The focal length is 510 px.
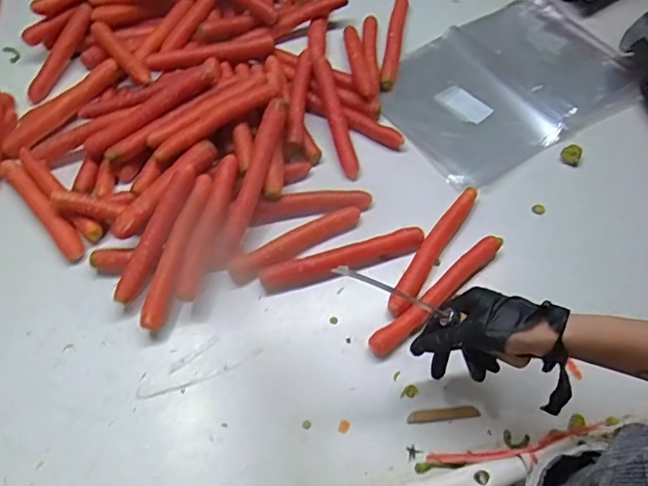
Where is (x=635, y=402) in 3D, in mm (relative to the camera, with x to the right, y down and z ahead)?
(321, 165, 527)

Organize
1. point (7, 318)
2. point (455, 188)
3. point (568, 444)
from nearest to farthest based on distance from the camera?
point (568, 444), point (7, 318), point (455, 188)

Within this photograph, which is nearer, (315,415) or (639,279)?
(315,415)

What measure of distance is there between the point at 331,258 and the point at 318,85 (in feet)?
0.94

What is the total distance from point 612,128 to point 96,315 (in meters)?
0.73

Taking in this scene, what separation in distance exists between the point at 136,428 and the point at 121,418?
2.0cm

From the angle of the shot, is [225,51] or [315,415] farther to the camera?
[225,51]

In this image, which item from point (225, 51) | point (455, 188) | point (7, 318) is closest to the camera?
point (7, 318)

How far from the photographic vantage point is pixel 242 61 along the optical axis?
2.523 feet

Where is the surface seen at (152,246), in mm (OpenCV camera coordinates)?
(-194, 4, 577)

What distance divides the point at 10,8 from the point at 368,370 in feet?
2.83

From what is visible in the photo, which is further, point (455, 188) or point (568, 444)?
point (455, 188)

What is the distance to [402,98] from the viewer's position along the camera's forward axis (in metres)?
0.75

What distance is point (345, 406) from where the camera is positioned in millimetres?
524

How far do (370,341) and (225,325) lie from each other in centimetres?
16.4

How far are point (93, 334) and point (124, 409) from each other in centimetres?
9.8

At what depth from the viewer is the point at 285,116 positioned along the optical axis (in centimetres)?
62.8

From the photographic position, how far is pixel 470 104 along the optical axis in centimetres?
75.2

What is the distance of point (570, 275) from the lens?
24.95 inches

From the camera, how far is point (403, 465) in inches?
19.49

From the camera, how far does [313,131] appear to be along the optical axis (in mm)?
717

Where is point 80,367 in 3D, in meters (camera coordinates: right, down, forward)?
(-0.263, 0.135, 0.550)

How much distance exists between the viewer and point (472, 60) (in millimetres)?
797
